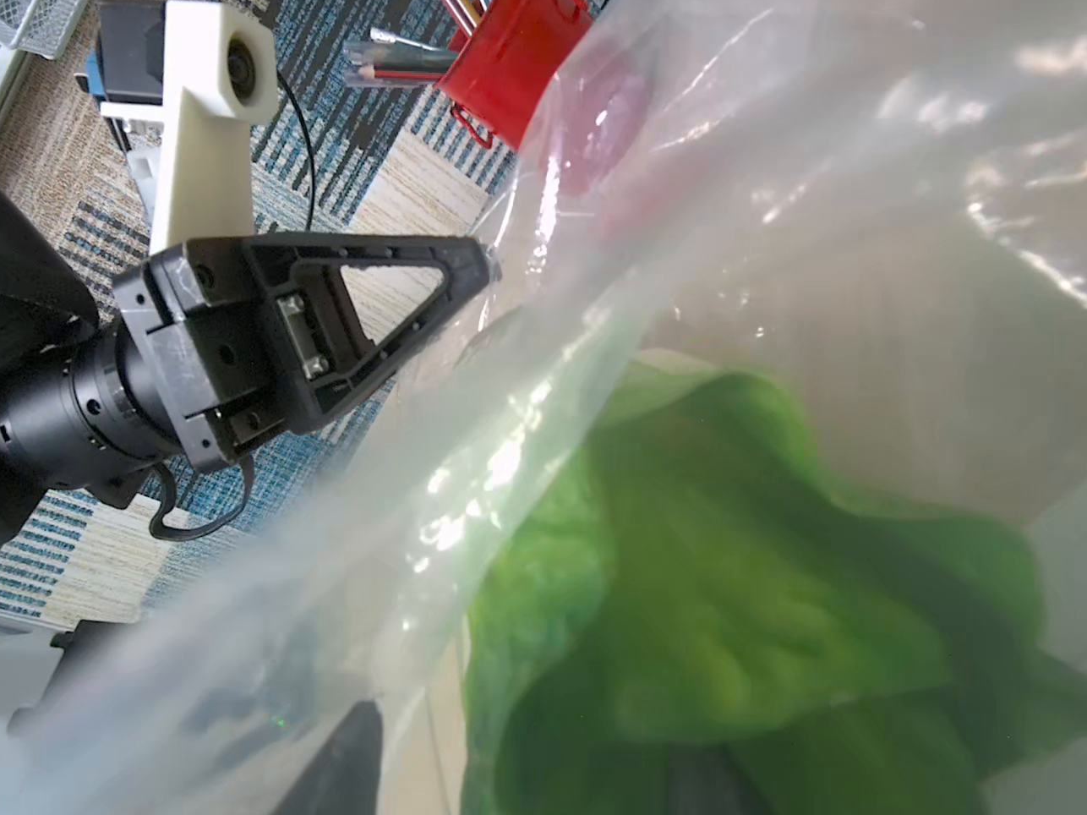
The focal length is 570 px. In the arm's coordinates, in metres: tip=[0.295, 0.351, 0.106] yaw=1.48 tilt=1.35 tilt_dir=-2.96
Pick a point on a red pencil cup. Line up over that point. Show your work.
Red pencil cup: pixel (536, 19)
Spot straight below the gripper: (826, 813)
Gap right in the picture ≈ 0.010 m, ignoring height (the point only appears left of the landing spot because of the viewpoint)
Gap up in the picture ≈ 0.344 m
Picture right, in the arm's axes = (cos(yaw), sin(yaw)) = (cos(1.48), sin(1.48)) = (0.091, 0.996)
Picture up, in the arm's axes = (-sin(yaw), cos(yaw)) = (-0.996, 0.091)
Move = gap right · picture right + gap up · picture up = 0.010 · (0.091, 0.996) + 0.344 · (-0.996, 0.091) = (-0.342, 0.041) m
New position = tip + move = (0.295, 0.351) + (-0.342, 0.041) = (-0.047, 0.392) m
Length of the move = √((-0.342)² + 0.041²) = 0.344 m
Lined up to begin with (within 0.02 m)? 0.344 ≥ 0.02, so no
